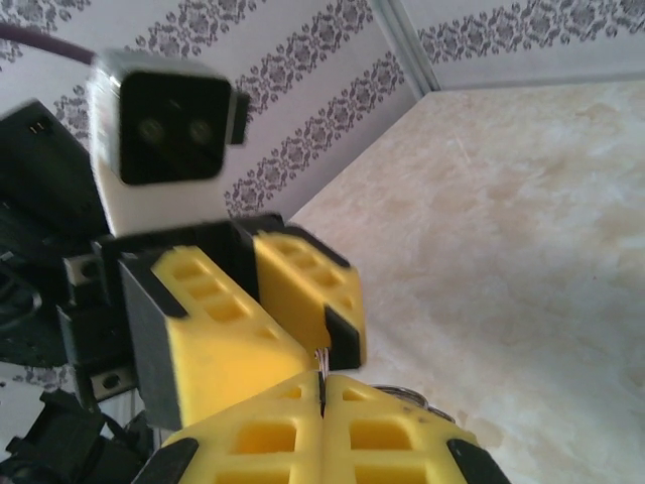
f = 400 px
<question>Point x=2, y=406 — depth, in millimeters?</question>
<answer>Approx. 365 millimeters</answer>
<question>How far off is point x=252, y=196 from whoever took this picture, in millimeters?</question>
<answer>Approx. 748 millimeters</answer>
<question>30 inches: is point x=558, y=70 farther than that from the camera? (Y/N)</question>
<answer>N</answer>
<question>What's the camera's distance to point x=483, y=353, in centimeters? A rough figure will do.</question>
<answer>Approx. 33 centimeters</answer>
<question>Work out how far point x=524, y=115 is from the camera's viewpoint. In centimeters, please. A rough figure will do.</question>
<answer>Approx. 54 centimeters</answer>
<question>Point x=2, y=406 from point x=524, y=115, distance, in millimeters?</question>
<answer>Approx. 682 millimeters</answer>
